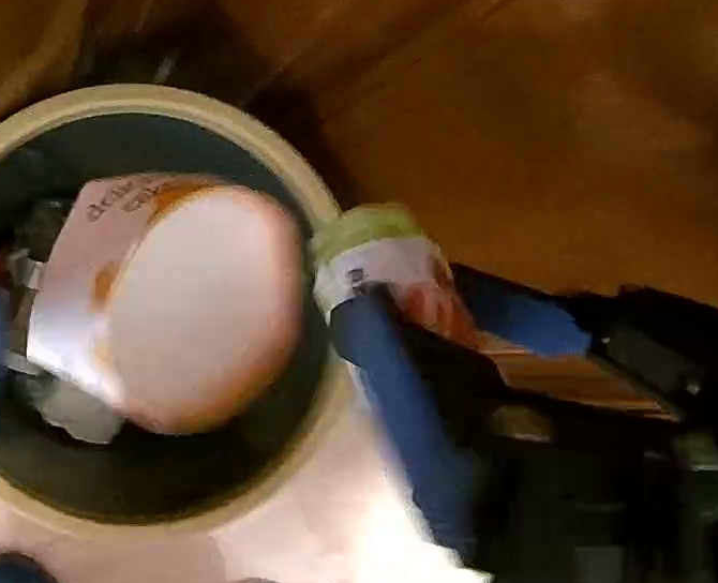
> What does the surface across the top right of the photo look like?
It is a brown, wood-like surface with some darker shadows.
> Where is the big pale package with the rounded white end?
Inside the round container
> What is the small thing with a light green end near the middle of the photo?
It looks like a small container with a green end and a white and red label.
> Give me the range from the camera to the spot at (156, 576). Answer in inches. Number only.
20.4
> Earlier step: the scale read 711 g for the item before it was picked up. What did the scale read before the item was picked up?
711 g
